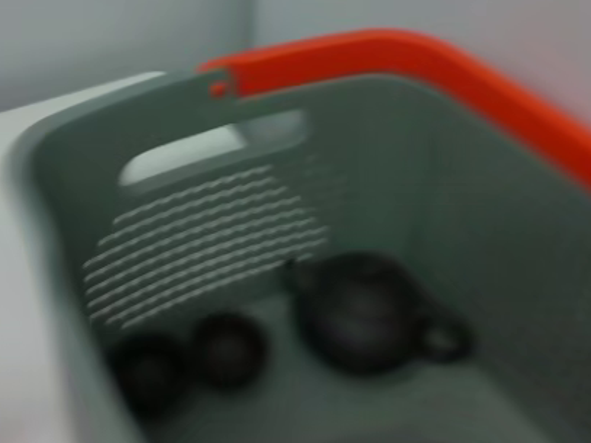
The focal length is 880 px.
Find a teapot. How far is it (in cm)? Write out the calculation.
Pixel: (363, 315)
Opposite edges: (297, 322), (439, 303)
Size in the image = √((439 − 297)² + (322 − 303)²) = 143 px
Physical size ≈ 9.1 cm
Depth = focal length × physical size ÷ size in the image = 880 × 9.1 ÷ 143 = 56.0 cm
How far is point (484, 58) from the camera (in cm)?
51.7
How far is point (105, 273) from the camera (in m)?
0.487
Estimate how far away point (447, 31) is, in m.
0.546
